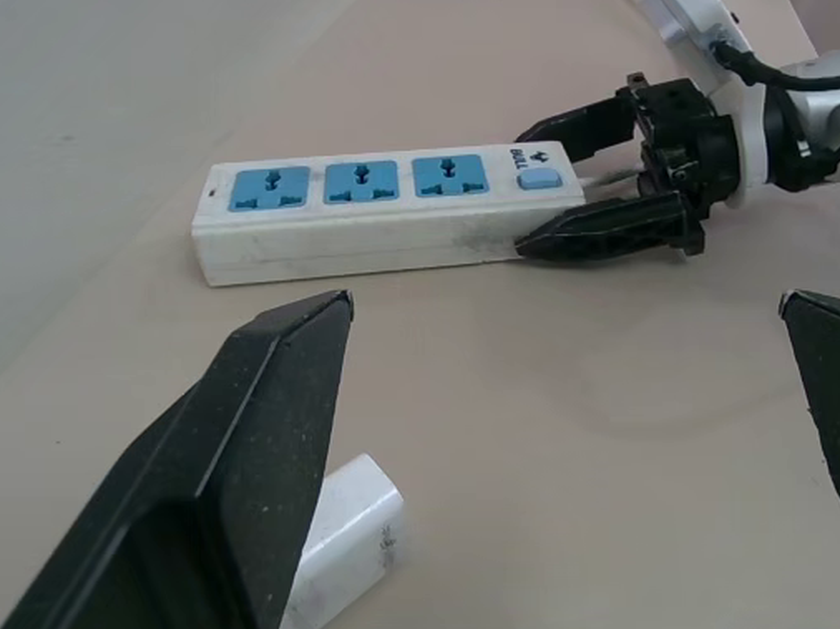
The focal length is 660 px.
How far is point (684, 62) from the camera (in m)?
0.302
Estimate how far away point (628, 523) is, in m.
0.213
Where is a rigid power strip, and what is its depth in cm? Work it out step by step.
Location: (430, 208)
Edges: (193, 226), (582, 194)
Span in pixels = √((582 - 193)² + (226 - 194)²) = 390 px
Actual span ≈ 17.4 cm
Depth = focal length × actual span / span in pixels = 660 × 17.4 / 390 = 29.4 cm
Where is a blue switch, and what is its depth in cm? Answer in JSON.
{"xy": [533, 178], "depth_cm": 31.2}
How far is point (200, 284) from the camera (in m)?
0.299
